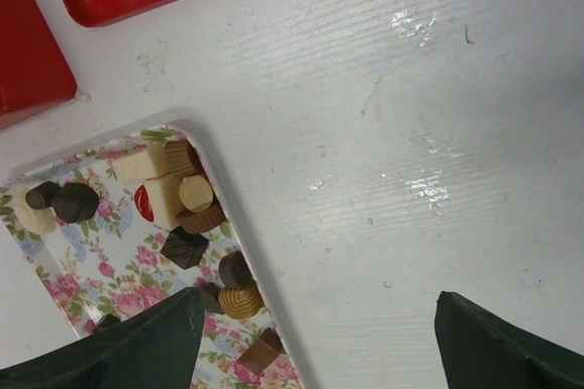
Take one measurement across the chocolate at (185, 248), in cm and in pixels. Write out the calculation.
True span ≈ 2.7 cm
Edges: (167, 239), (201, 257)
Apparent span = √((201 - 167)² + (257 - 239)²) = 38 px
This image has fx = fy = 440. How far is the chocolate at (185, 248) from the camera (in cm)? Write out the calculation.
Depth = focal length × true span / apparent span = 440 × 2.7 / 38 = 31.3 cm
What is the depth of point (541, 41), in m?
0.21
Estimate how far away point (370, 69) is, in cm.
23.8
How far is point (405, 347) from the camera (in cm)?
31.6
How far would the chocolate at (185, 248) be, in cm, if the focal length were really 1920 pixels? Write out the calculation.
Depth = focal length × true span / apparent span = 1920 × 2.7 / 38 = 136.4 cm
